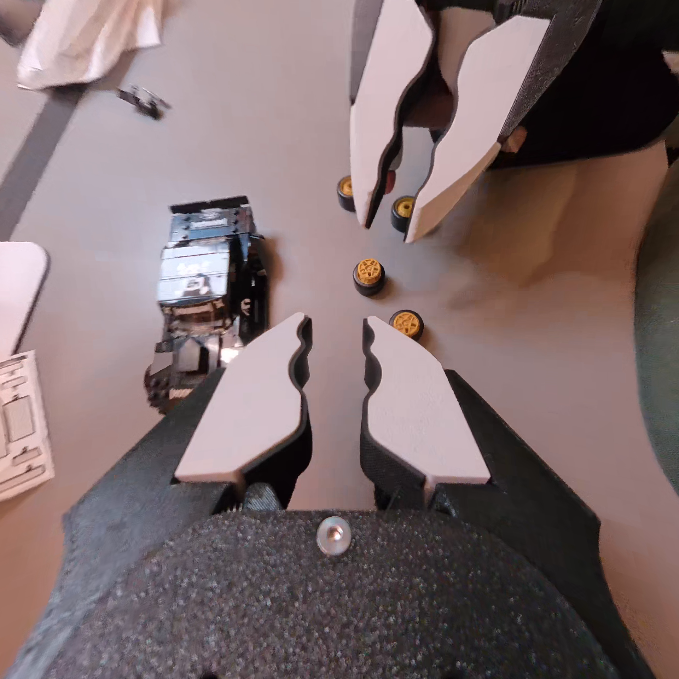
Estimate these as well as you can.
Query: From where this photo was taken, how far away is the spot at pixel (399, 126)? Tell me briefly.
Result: The spot at pixel (399, 126) is at a depth of 140 mm.
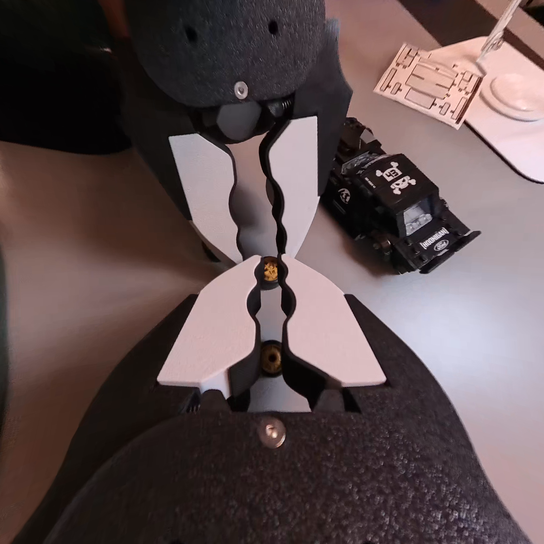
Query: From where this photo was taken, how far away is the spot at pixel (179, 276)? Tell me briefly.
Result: The spot at pixel (179, 276) is at a depth of 180 mm.
